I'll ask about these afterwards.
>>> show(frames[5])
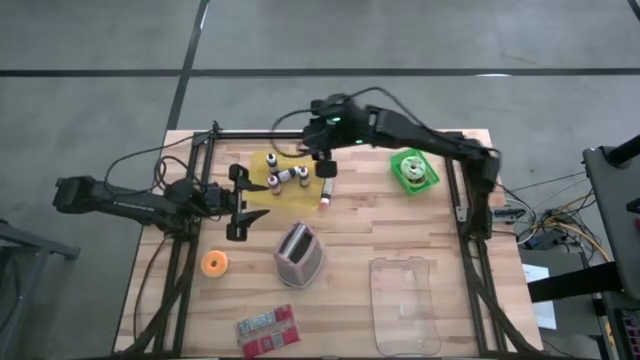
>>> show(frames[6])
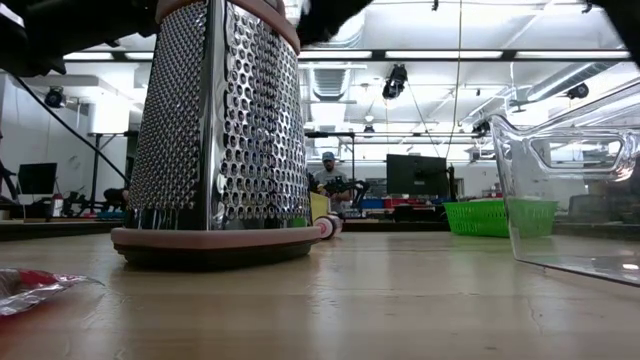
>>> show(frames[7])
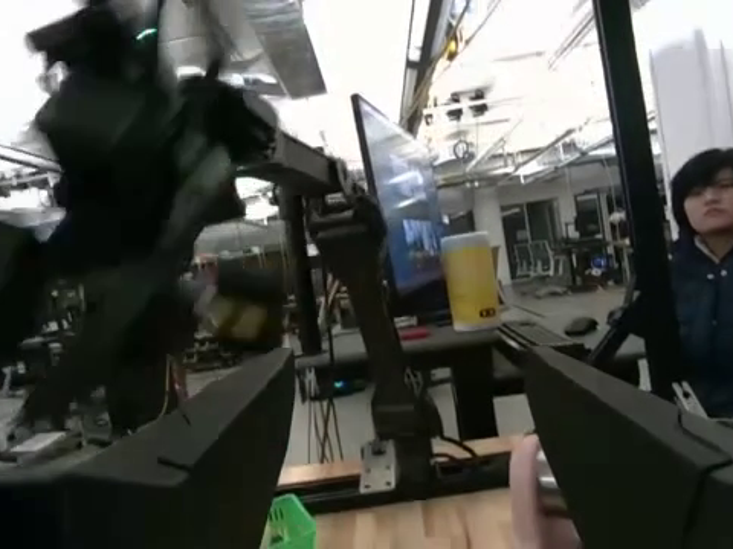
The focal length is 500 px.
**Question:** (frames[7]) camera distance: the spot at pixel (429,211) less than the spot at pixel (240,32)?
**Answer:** Yep.

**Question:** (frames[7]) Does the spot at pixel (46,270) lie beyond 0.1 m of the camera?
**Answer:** Yep.

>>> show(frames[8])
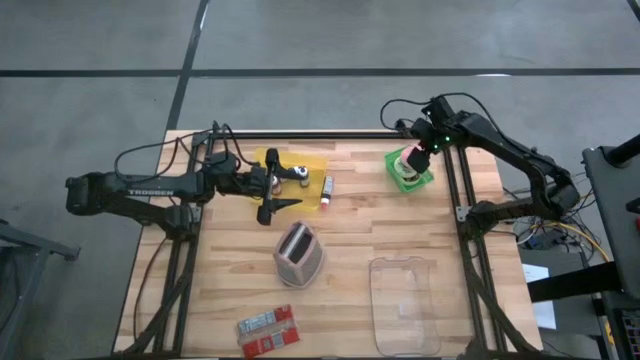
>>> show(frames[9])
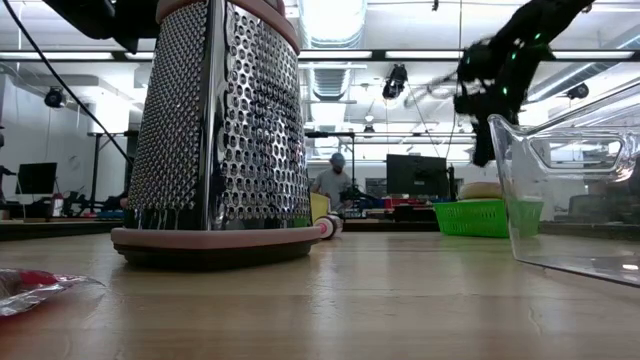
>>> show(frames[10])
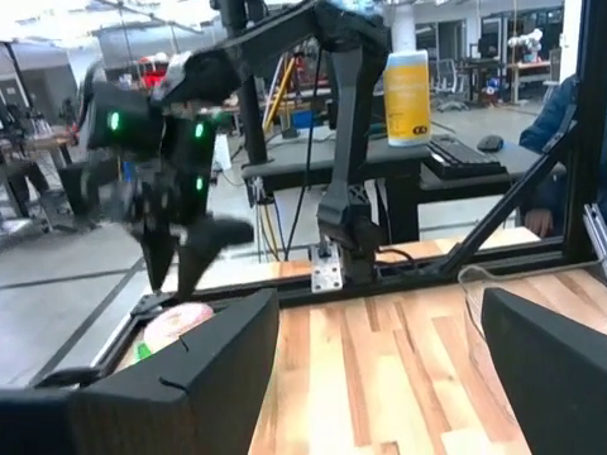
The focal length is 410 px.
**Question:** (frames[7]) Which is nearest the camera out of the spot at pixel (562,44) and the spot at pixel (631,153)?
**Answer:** spot at pixel (631,153)

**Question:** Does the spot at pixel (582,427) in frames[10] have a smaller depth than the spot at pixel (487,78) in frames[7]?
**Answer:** Yep.

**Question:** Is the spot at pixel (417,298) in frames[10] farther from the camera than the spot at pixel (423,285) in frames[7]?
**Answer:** Nope.

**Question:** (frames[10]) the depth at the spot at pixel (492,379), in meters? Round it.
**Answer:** 0.4

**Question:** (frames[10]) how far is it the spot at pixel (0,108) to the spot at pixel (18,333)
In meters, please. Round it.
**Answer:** 2.2

